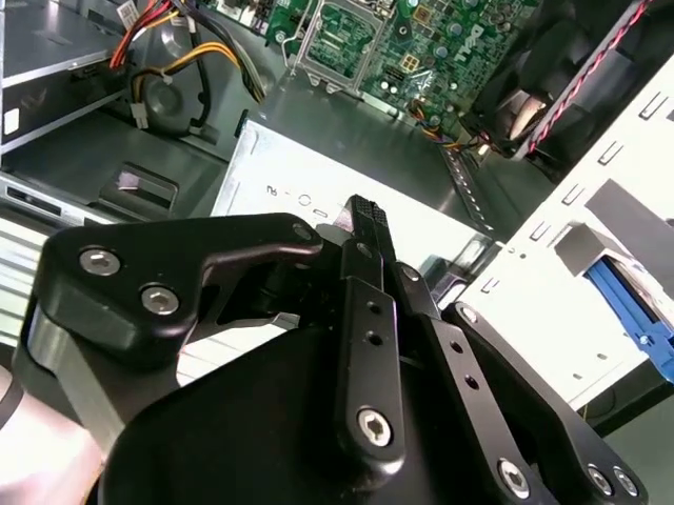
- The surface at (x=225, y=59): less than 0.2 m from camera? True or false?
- False.
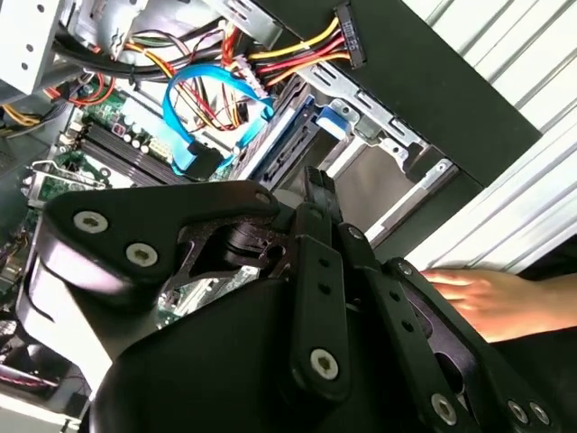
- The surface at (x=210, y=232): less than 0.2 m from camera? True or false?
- True.
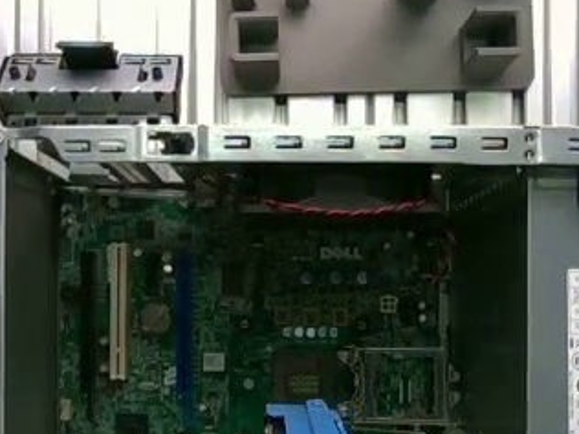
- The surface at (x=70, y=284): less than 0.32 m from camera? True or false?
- False.
